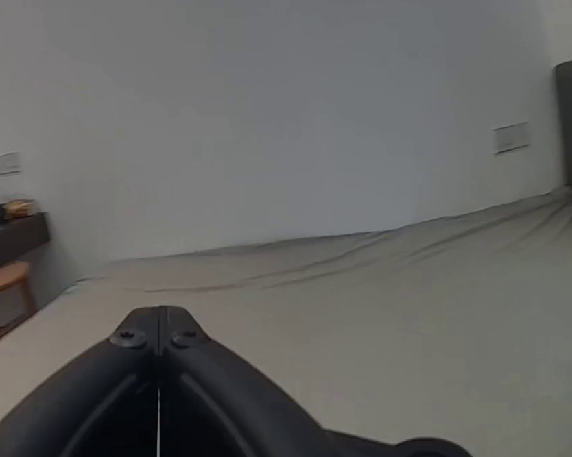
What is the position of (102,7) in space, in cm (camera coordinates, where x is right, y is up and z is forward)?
(-71.2, 89.6, 127.2)

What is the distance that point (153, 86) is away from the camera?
54.02 inches

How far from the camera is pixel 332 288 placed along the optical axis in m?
1.121

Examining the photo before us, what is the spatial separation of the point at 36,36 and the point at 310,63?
47.09 inches

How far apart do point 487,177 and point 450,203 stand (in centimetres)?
18.6

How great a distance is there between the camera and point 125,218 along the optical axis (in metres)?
1.523

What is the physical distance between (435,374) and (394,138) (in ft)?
3.138

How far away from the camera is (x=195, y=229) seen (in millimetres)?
1532

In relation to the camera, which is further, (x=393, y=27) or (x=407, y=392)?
(x=393, y=27)

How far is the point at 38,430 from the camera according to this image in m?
0.056

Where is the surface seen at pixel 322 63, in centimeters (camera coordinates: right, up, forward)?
(15.9, 59.2, 136.1)

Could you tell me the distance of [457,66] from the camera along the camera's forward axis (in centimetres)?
137.0

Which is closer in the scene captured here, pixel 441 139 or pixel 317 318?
pixel 317 318

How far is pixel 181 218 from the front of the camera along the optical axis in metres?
1.518

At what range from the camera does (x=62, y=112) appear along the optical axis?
4.562 ft

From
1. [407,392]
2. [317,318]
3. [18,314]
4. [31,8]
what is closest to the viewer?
[407,392]

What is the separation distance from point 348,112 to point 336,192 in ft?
0.983

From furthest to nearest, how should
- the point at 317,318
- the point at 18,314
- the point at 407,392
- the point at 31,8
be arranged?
the point at 18,314, the point at 31,8, the point at 317,318, the point at 407,392

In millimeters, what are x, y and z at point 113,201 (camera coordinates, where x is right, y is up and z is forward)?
(-708, 97, 1503)

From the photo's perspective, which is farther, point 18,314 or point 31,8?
point 18,314

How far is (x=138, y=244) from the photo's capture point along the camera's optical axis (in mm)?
1553

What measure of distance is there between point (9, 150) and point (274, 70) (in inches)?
49.19

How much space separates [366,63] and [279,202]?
0.616 metres
